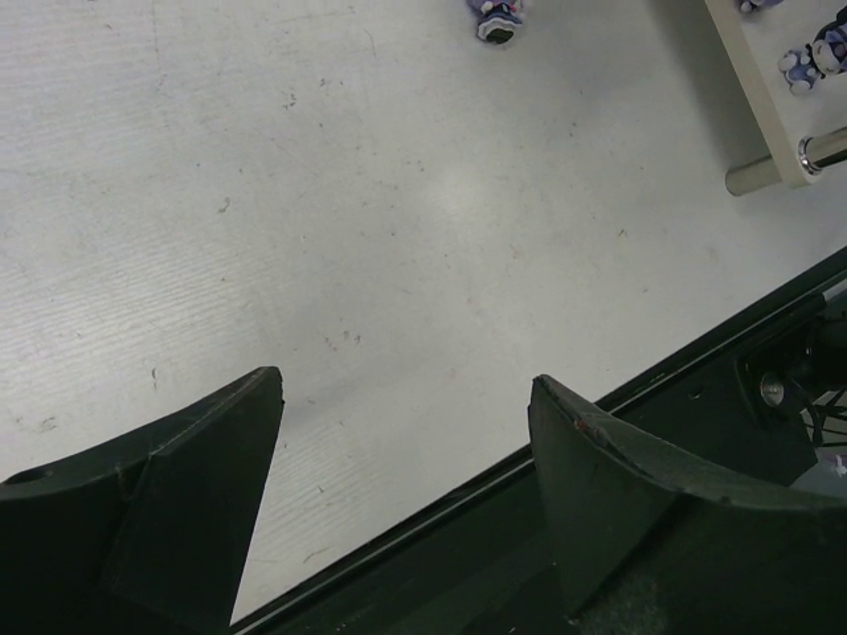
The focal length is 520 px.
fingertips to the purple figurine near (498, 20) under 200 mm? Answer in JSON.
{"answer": false}
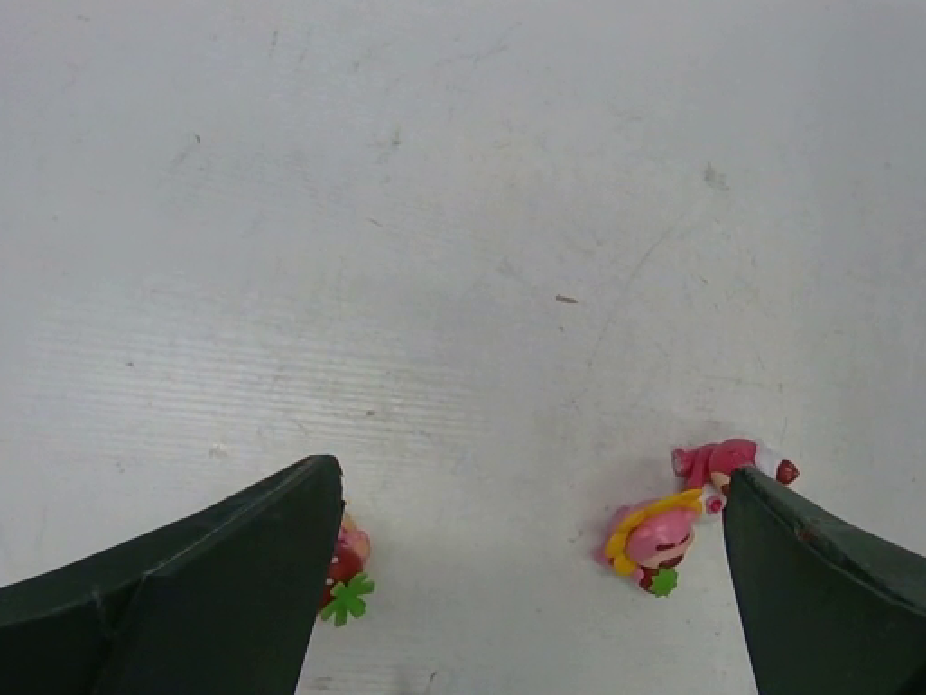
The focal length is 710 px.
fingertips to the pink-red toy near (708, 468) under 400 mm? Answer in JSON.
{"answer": true}
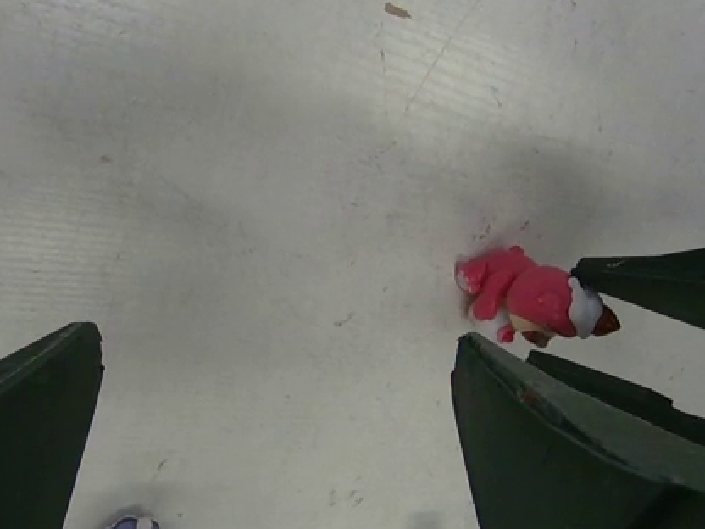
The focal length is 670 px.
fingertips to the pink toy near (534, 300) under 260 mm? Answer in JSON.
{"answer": true}
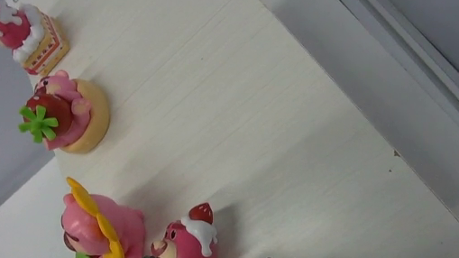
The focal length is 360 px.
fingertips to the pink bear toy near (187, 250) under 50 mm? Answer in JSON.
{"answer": true}
